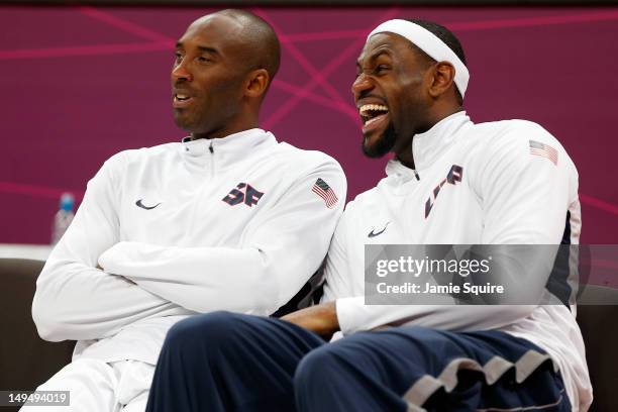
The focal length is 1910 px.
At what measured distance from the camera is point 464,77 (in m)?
6.23

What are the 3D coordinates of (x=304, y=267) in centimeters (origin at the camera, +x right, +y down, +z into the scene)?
(-1, 18, 569)

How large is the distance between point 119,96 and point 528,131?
4.12 m

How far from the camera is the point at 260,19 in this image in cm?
660

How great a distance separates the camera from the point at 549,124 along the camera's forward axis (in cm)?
858

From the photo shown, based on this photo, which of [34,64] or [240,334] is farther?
[34,64]

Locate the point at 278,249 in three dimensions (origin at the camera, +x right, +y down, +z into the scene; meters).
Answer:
(-0.09, 0.13, 5.56)

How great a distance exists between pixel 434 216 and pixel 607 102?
3.41 meters

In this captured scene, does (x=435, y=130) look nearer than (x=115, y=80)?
Yes

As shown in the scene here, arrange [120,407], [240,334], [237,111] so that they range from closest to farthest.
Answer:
[240,334], [120,407], [237,111]

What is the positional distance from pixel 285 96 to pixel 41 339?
8.49ft

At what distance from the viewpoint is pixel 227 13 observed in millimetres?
6461

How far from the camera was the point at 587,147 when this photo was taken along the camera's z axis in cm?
848

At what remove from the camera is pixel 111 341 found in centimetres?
559

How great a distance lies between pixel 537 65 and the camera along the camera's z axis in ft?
28.3

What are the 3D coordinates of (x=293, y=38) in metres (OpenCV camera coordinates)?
(-0.07, -0.78, 8.93)

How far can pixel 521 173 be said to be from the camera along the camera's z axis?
4906 millimetres

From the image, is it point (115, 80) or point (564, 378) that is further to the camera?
point (115, 80)

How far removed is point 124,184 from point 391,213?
0.97m

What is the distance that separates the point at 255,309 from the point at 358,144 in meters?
3.27

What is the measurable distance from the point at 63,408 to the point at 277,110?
3.84 metres

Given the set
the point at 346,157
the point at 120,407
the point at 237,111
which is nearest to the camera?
the point at 120,407

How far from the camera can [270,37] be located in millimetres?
6621
